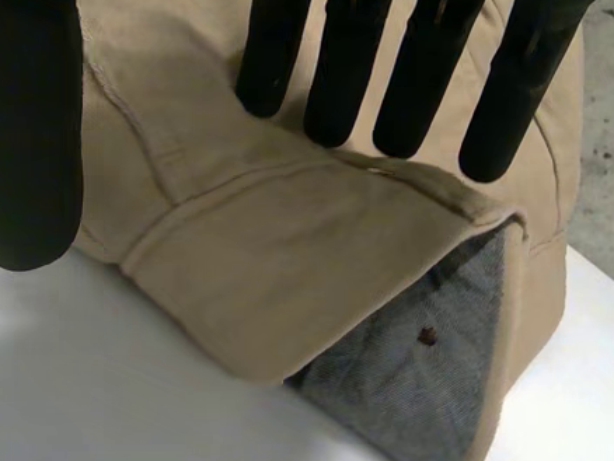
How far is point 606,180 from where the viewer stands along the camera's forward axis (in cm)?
49.0

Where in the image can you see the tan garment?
[257,271]

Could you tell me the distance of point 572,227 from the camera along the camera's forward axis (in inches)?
20.22

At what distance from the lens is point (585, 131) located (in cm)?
49.1

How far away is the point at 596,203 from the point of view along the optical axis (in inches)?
19.61

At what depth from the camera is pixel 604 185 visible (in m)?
0.49
